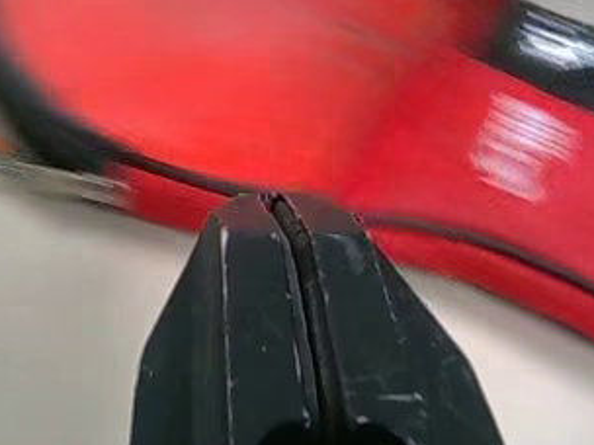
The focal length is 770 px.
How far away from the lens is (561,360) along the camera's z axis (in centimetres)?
22.2

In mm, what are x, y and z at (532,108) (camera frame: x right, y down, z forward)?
(70, -35, 238)

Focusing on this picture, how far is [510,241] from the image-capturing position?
0.21 meters

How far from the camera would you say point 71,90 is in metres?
0.21

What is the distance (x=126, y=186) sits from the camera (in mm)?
208

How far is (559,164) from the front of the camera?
228 millimetres

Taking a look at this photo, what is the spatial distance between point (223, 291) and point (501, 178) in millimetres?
162

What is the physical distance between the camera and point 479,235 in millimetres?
209

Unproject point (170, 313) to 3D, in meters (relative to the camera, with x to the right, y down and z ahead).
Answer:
(-0.012, 0.009, 0.077)

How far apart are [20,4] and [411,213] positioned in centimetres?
13.7

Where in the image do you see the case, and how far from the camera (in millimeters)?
(364, 104), 237 millimeters

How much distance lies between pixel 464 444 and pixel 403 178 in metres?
0.16

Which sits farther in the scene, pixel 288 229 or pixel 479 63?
pixel 479 63

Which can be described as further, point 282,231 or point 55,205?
point 55,205

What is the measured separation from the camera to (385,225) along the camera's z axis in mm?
209

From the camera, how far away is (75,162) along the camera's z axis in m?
0.21
